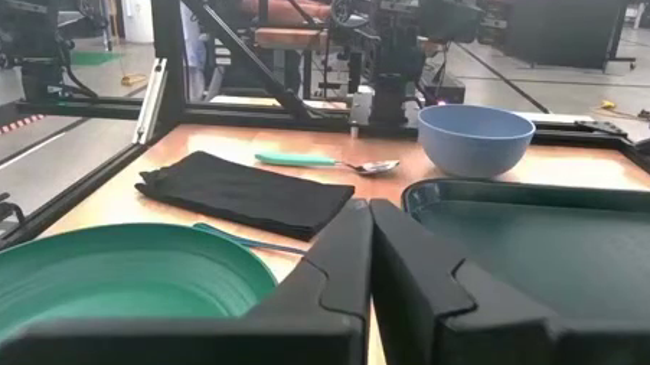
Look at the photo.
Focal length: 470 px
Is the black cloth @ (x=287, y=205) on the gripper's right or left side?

left

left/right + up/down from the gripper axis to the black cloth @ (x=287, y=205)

5.5 centimeters to the left; 17.9 centimeters down

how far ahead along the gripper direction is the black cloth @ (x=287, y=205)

35.3 centimeters

